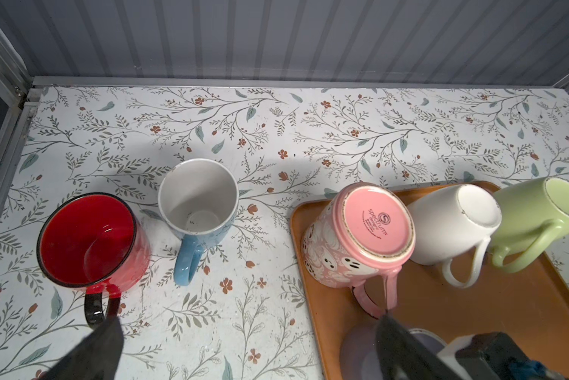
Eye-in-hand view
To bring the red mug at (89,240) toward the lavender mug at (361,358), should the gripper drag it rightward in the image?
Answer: yes
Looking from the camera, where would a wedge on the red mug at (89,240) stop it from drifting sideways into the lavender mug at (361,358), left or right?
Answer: right
